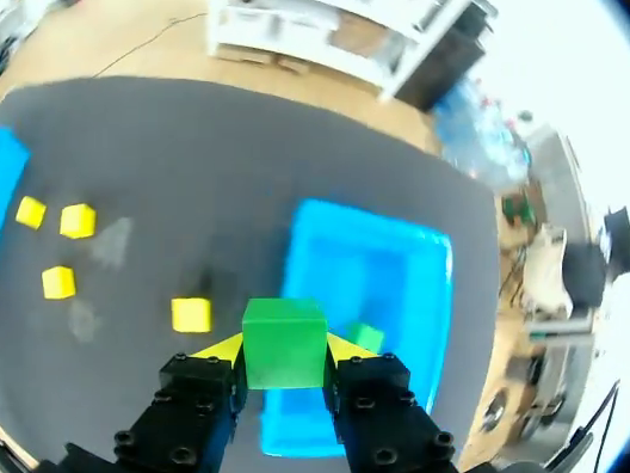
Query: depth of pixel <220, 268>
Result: Roughly 24.4 centimetres.
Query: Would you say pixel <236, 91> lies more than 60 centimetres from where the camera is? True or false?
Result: false
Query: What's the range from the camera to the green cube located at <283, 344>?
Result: 9.5 centimetres.
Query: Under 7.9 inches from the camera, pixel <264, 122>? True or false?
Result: false
